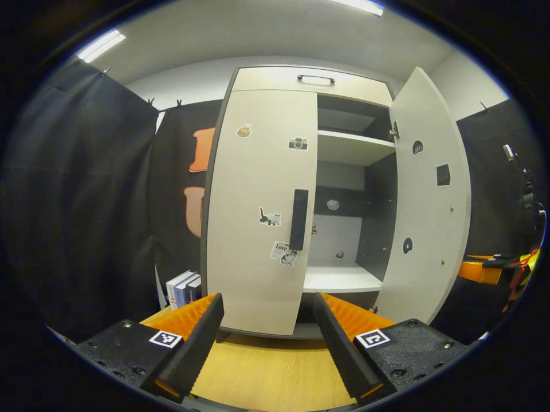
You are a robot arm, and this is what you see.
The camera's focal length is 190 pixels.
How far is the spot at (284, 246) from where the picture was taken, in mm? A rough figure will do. 417 mm
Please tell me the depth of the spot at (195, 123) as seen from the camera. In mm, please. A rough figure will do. 924 mm
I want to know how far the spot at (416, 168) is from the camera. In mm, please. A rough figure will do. 352 mm
